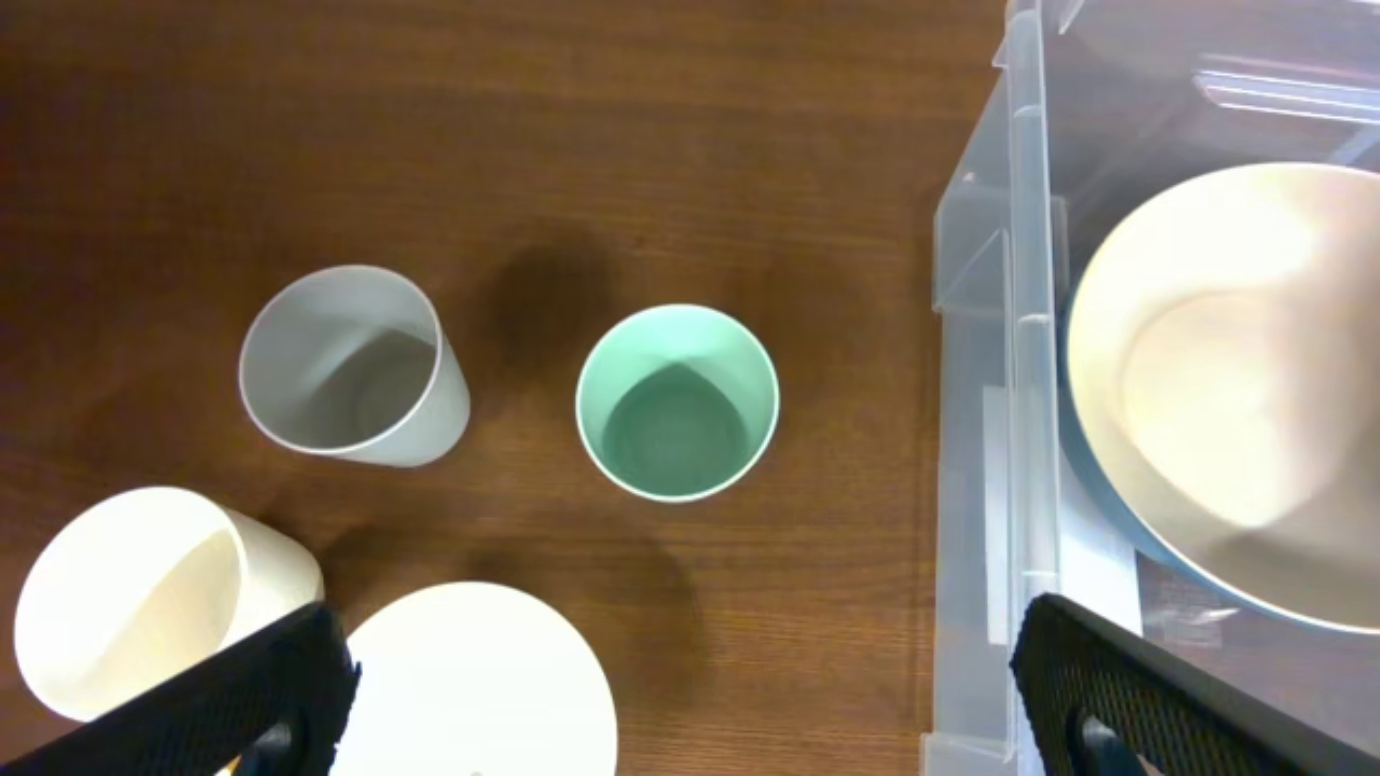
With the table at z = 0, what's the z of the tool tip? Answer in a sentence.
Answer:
The drop is 23.9 centimetres.
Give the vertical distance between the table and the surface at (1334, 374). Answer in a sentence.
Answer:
It's 2.6 centimetres up.
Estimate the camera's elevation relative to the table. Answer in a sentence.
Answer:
The camera is at 34.0 centimetres.
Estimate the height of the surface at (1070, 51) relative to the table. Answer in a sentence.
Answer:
It's 11.5 centimetres up.
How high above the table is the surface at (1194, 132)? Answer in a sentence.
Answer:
It's 7.6 centimetres up.
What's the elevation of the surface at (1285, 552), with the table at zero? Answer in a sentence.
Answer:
Its height is 1.7 centimetres.
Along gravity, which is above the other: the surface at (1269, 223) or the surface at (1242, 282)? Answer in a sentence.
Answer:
The surface at (1269, 223) is higher.
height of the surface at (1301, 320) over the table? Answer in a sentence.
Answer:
It's 3.3 centimetres up.
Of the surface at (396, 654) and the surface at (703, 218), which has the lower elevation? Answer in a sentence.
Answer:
The surface at (703, 218) is lower.
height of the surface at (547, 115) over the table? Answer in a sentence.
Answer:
It's 0.0 centimetres up.
